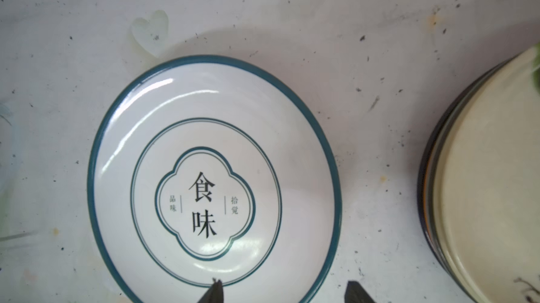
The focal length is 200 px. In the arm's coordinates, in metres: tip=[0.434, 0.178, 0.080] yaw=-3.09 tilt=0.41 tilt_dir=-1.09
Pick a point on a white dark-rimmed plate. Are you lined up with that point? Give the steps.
White dark-rimmed plate: pixel (215, 193)
Spot straight below the gripper: (294, 250)
Error right in the image ≈ -0.058 m
Error up in the image ≈ 0.035 m
Image right, in the arm's axes = (cos(yaw), sin(yaw)) = (cos(-3.09), sin(-3.09)) = (-0.999, -0.052)
Image up, in the arm's axes = (-sin(yaw), cos(yaw)) = (0.052, -0.999)
Move = error right · image right + error up · image up = -0.058 · (-0.999, -0.052) + 0.035 · (0.052, -0.999) = (0.060, -0.032) m
Goal = tip + move = (0.434, 0.178) + (0.060, -0.032) = (0.494, 0.146) m
Distance to move = √(0.060² + (-0.032)²) = 0.068 m
Lined up (within 0.02 m)? 0.068 ≥ 0.02, so no
